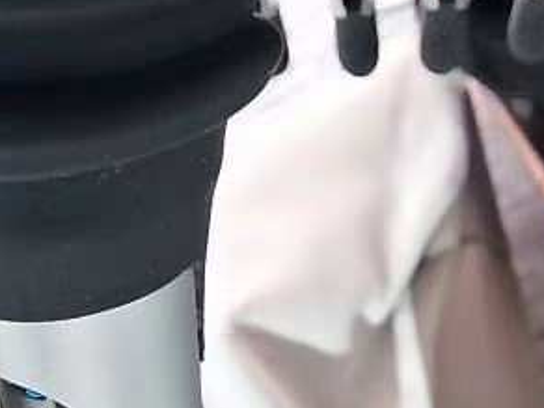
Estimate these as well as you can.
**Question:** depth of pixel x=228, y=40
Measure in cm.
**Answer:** Seen from the camera, pixel x=228, y=40 lies at a depth of 6.5 cm.

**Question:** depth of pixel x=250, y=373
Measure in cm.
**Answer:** Seen from the camera, pixel x=250, y=373 lies at a depth of 33.7 cm.

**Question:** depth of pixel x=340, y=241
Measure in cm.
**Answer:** Seen from the camera, pixel x=340, y=241 lies at a depth of 38.6 cm.

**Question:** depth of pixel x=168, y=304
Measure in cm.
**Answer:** Seen from the camera, pixel x=168, y=304 lies at a depth of 7.9 cm.

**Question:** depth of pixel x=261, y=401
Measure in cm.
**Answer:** Seen from the camera, pixel x=261, y=401 lies at a depth of 33.1 cm.

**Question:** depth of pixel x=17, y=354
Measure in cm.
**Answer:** Seen from the camera, pixel x=17, y=354 lies at a depth of 7.4 cm.

